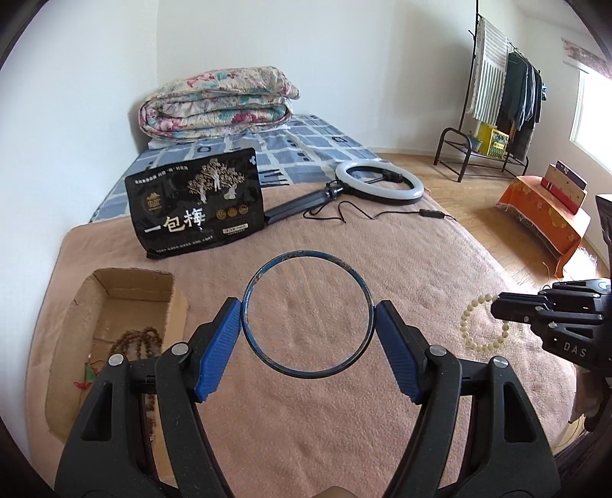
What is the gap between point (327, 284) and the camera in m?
0.349

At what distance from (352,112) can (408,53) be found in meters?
0.742

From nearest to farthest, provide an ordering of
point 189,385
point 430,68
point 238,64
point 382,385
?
point 189,385 → point 382,385 → point 238,64 → point 430,68

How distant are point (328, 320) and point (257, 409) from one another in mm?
150

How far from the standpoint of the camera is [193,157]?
2.490 feet

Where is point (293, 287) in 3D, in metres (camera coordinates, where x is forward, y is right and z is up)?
(0.342, -0.020, -0.067)

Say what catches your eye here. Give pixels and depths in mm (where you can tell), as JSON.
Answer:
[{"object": "pink blanket", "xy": [344, 245], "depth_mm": 420}, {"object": "thin dark blue bangle", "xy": [306, 313]}, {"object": "ring light", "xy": [380, 184]}, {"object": "black snack bag", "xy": [197, 207], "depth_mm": 368}, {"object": "open cardboard box", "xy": [111, 302], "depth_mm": 269}, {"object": "folded floral quilt", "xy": [217, 102], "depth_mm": 857}]

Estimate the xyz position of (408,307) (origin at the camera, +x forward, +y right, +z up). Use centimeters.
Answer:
(32.1, 15.2, -9.8)

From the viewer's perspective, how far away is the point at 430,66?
136.8 cm

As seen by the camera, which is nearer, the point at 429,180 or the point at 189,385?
the point at 189,385

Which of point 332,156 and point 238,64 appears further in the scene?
point 238,64

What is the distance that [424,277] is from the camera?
14.36 inches

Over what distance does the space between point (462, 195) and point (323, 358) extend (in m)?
1.629

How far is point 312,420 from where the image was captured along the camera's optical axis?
7.82 inches

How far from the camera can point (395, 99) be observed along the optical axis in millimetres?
1542

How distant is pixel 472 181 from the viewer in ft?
5.364

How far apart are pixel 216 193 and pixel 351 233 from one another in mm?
259

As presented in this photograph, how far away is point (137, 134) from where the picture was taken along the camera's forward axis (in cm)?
81.7
